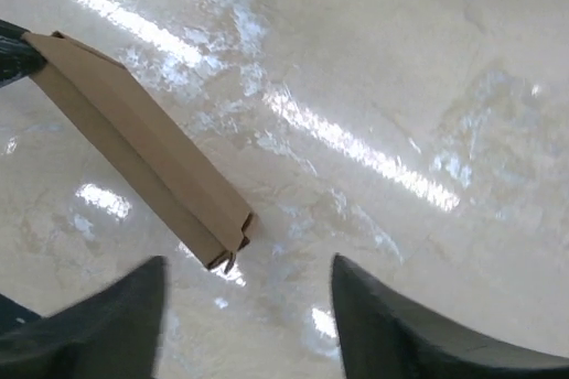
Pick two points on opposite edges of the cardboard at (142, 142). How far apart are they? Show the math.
True size ~ 13.0 cm
Edges: (43, 35), (240, 248)
Size in pixels = sqrt((240 - 43)**2 + (248 - 35)**2) = 290 px
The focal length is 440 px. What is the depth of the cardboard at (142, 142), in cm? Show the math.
Depth = focal length * true size / size in pixels = 440 * 13.0 / 290 = 19.7 cm
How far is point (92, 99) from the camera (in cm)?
19.6
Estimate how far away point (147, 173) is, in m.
0.200
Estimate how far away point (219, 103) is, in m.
0.282
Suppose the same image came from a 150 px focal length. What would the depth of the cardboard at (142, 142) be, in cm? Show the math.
Depth = focal length * true size / size in pixels = 150 * 13.0 / 290 = 6.7 cm
